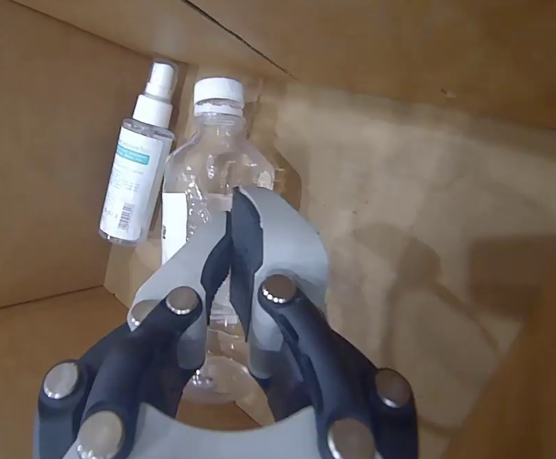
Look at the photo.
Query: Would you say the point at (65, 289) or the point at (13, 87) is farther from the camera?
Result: The point at (65, 289)
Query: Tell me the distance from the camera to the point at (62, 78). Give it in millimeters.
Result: 211 millimeters
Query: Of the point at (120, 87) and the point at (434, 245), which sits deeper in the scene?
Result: The point at (120, 87)
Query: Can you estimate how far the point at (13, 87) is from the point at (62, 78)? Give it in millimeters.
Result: 33 millimeters
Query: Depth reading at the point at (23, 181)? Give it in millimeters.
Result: 220 millimeters
